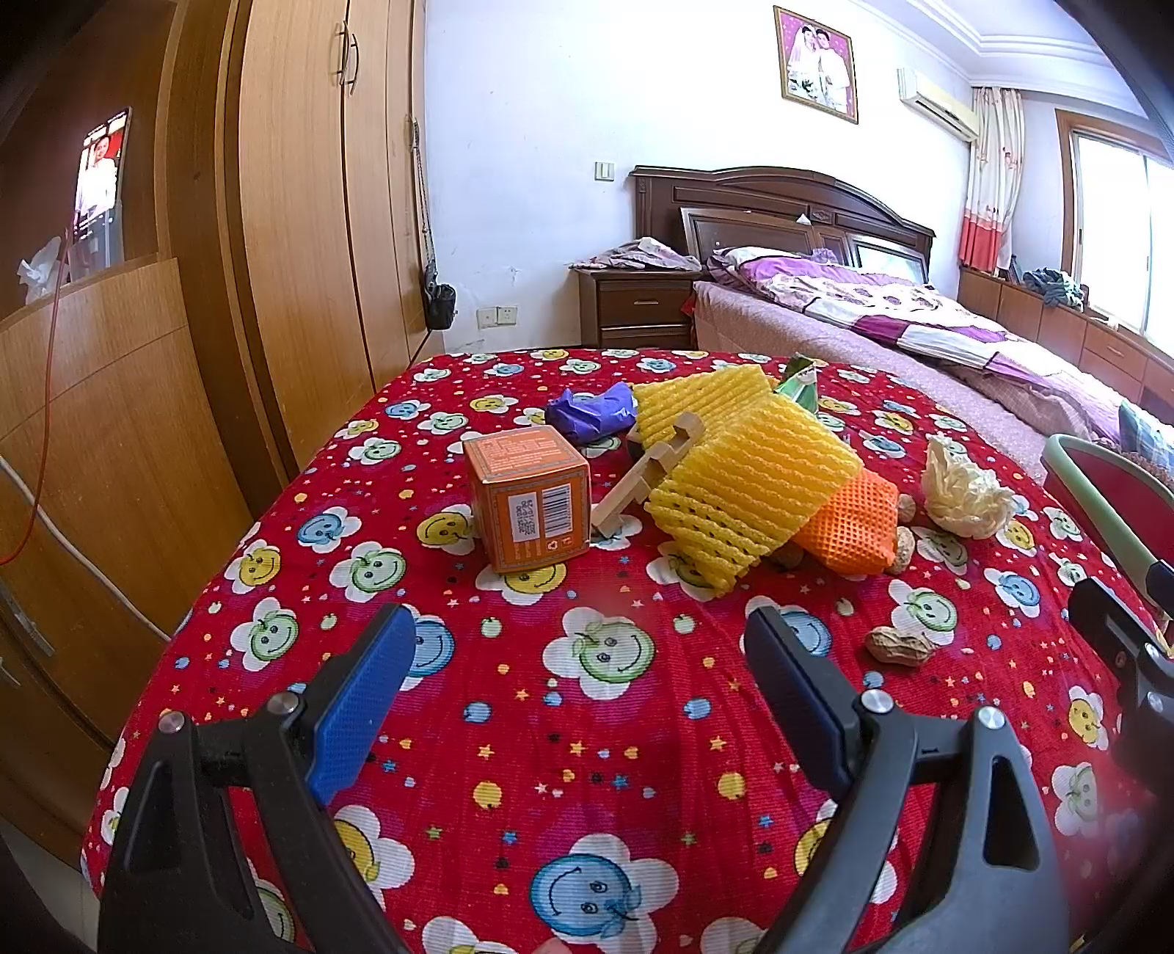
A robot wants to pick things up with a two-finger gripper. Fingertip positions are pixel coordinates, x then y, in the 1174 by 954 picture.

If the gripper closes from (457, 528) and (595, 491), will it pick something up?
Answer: Yes

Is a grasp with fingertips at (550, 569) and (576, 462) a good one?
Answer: Yes

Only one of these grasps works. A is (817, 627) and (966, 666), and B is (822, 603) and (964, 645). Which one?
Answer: A

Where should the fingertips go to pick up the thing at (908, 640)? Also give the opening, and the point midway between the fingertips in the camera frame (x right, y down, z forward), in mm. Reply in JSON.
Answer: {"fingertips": [[894, 621], [897, 686]], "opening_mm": 34, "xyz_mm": [121, 64, 134]}

